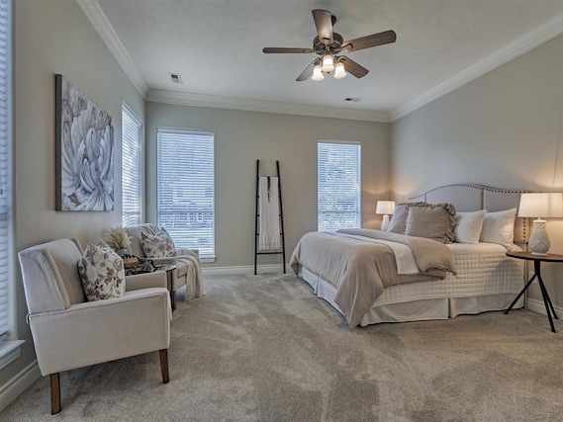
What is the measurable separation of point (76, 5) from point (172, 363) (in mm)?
2904

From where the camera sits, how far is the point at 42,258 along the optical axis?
64.3 inches

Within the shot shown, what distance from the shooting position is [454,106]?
13.3ft

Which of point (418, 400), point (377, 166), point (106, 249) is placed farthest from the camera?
point (377, 166)

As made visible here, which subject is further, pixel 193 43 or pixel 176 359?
pixel 193 43

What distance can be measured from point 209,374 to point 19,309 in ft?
3.95

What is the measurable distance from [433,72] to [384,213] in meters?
2.25

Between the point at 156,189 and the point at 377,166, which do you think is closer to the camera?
the point at 156,189

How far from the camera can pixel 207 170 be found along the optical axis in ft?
16.0

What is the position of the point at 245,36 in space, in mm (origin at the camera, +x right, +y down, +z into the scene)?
(-359, -1788, 3053)

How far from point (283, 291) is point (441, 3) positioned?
3426 millimetres

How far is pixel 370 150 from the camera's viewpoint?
5.51 metres

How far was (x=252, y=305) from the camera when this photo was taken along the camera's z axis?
3.31m

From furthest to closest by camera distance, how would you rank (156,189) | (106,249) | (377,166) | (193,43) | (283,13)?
(377,166) → (156,189) → (193,43) → (283,13) → (106,249)

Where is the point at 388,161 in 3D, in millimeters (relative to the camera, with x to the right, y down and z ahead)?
(2040, -943, 5587)

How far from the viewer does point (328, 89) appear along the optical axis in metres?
4.40

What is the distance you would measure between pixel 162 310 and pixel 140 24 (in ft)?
8.86

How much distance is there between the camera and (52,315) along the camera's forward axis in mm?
1644

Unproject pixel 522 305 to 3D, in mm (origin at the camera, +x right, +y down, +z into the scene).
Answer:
(2596, 1020, 3097)

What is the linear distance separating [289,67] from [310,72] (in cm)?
82

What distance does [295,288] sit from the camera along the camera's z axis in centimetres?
401

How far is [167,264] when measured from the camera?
3028 millimetres

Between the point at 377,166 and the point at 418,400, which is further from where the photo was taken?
the point at 377,166
